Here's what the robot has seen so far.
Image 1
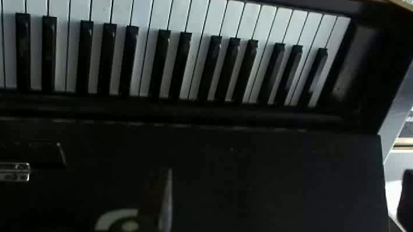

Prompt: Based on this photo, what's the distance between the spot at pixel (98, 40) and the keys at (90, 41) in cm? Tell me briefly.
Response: Roughly 1.0 centimetres in a straight line.

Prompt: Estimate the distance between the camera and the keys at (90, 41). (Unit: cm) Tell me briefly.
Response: Close to 52.4 centimetres.

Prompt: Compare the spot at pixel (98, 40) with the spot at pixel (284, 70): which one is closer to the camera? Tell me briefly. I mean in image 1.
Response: The spot at pixel (98, 40) is closer.

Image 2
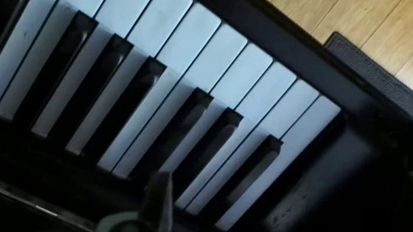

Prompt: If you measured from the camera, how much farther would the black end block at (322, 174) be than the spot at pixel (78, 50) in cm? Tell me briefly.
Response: 6.2 centimetres behind.

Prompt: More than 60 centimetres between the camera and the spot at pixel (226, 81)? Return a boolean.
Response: False

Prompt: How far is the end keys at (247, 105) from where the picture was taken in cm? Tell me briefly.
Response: Around 31.8 centimetres.

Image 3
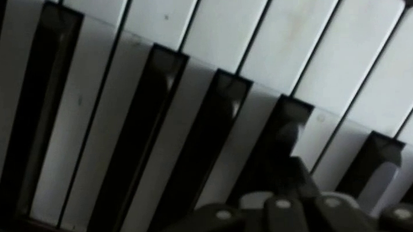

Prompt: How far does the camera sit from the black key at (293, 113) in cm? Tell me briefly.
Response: Roughly 16.9 centimetres from the viewpoint.

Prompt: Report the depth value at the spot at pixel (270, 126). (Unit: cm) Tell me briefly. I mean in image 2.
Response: 32.8 centimetres.

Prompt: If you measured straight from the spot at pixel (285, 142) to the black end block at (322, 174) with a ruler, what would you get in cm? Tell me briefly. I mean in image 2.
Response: 4.4 centimetres or so.

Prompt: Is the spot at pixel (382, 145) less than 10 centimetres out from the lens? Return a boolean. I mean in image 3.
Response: False

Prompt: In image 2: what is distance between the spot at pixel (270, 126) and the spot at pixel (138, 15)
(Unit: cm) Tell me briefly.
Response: About 12.8 centimetres.

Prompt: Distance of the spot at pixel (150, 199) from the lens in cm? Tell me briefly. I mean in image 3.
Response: I'd say 18.9 centimetres.

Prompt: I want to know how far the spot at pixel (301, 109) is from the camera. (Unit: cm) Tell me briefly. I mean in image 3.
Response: Approximately 17.0 centimetres.

